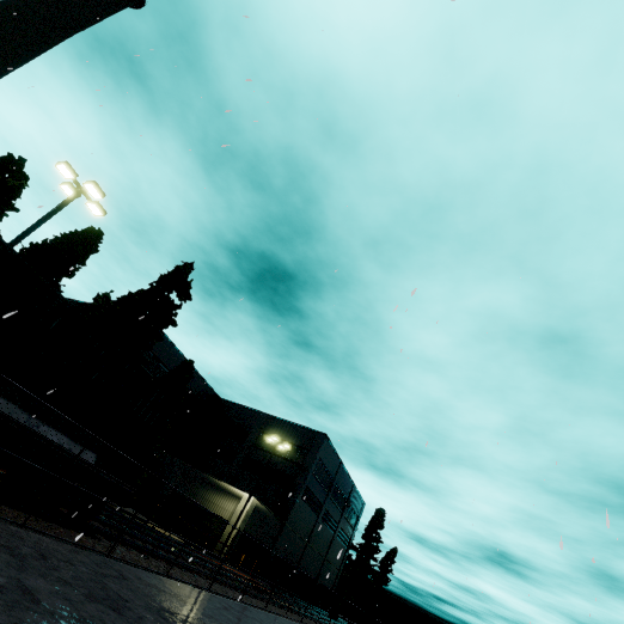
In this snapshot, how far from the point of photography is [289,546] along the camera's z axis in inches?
1538

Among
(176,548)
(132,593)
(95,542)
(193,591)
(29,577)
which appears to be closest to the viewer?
(29,577)

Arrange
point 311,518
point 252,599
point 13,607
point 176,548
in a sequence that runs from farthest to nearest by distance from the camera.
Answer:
point 311,518
point 176,548
point 252,599
point 13,607

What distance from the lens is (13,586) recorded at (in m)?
4.45

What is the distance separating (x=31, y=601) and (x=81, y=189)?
15740 mm

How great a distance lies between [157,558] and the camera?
1225 centimetres

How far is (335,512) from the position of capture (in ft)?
161

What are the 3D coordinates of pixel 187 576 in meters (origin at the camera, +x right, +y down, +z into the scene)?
(-4.30, 9.13, 12.68)

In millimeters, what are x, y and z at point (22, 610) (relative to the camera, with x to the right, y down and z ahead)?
(-3162, 3268, 3991)

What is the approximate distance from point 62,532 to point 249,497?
23.4 m

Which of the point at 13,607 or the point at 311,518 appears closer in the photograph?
the point at 13,607

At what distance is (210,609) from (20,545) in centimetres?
578

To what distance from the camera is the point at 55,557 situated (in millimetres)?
6481

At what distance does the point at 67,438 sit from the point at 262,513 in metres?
28.6

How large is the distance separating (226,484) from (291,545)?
40.7 feet

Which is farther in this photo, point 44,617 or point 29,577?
point 29,577

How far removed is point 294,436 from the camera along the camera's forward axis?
43.4 m

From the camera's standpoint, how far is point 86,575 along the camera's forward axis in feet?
21.3

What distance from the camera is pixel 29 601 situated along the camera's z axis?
14.0 feet

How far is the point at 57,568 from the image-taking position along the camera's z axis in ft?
19.7

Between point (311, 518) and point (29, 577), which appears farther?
point (311, 518)

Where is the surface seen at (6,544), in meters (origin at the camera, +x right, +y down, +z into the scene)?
(-4.75, 3.64, 5.73)

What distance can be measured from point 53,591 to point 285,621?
1485 cm
